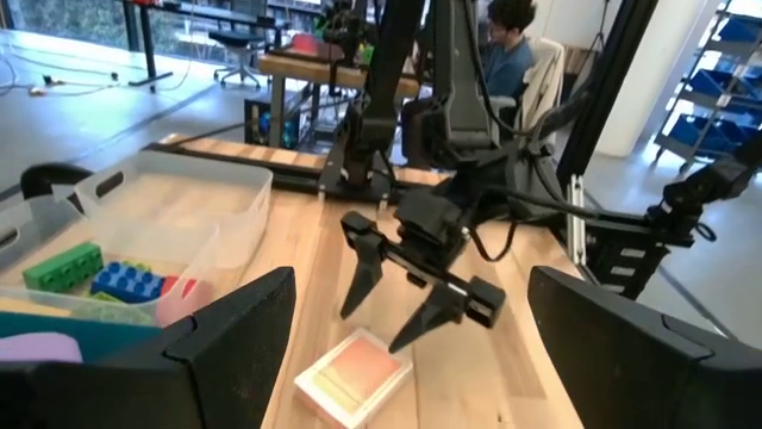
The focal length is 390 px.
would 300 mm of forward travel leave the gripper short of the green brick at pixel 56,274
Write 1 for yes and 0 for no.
0
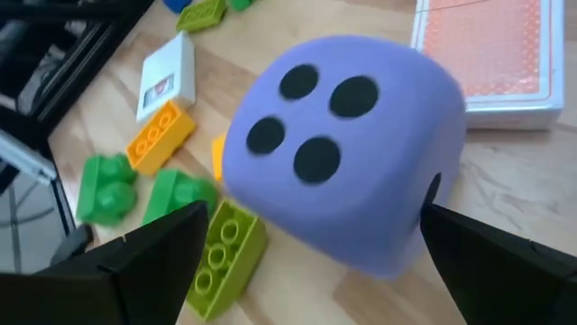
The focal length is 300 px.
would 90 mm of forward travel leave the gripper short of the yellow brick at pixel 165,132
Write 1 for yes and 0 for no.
1
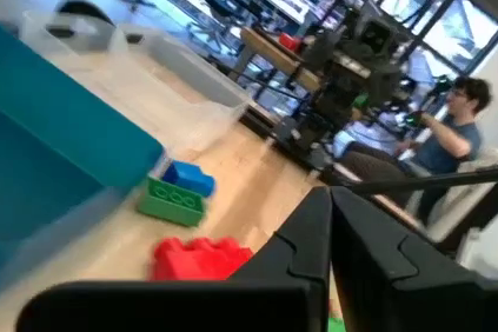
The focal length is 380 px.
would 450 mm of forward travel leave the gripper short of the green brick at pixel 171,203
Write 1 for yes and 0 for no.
0
